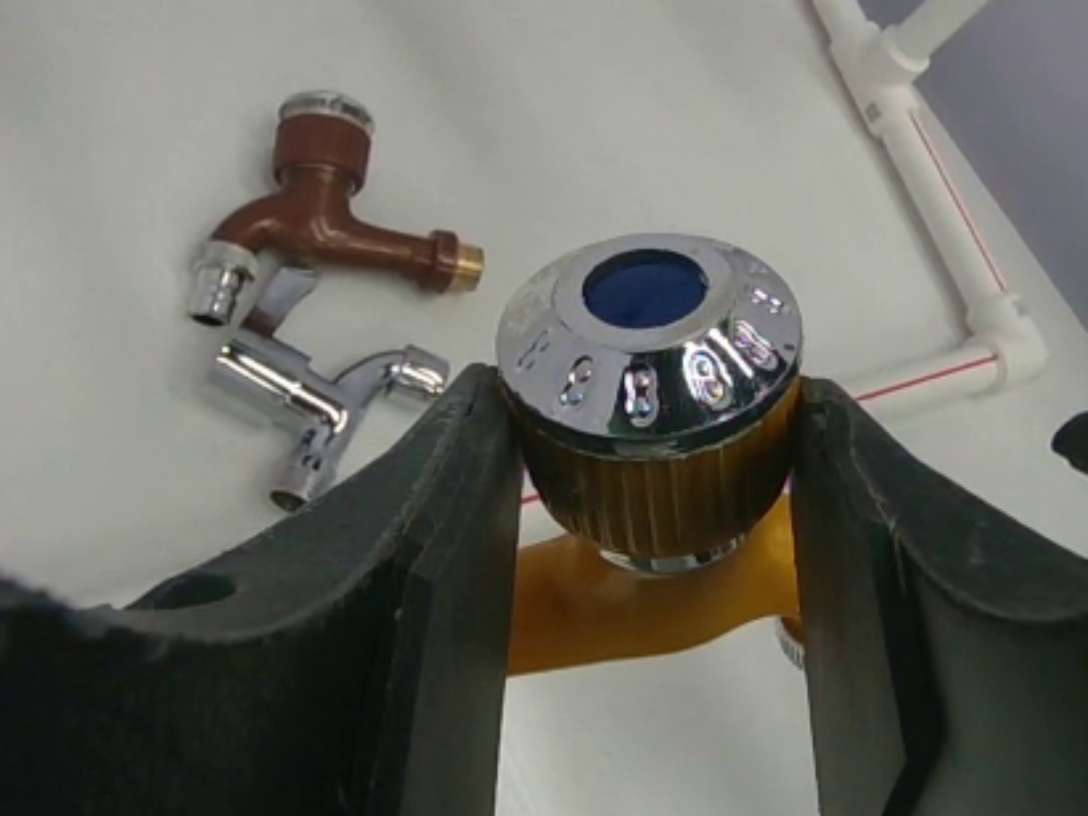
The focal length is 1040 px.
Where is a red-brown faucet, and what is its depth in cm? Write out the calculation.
Position in the image: (303, 221)
Endpoints: (309, 92), (333, 263)
Apparent span = √((333 − 309)² + (263 − 92)²) = 173 px
Actual span ≈ 7.1 cm
Depth = focal length × actual span ÷ apparent span = 1040 × 7.1 ÷ 173 = 42.7 cm
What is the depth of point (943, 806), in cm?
7.0
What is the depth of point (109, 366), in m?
0.37
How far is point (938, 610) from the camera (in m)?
0.07
